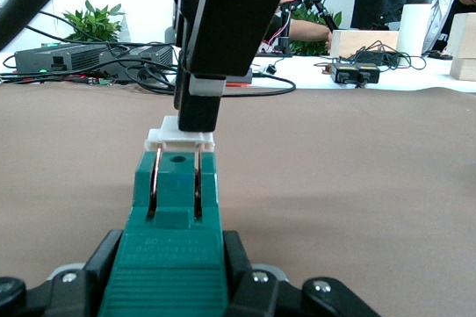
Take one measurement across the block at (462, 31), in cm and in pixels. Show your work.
Actual span ≈ 10.1 cm
Endpoints: (462, 14), (462, 58)
Span in the image = 58 − 14 = 44 px
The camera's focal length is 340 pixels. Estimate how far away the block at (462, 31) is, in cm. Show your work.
Distance from the camera = focal length × actual span / span in the image = 340 × 10.1 / 44 = 78.0 cm
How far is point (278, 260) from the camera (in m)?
0.18
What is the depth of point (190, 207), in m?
0.16
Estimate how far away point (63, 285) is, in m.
0.11
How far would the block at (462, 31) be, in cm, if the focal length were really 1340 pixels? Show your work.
Distance from the camera = focal length × actual span / span in the image = 1340 × 10.1 / 44 = 307.6 cm
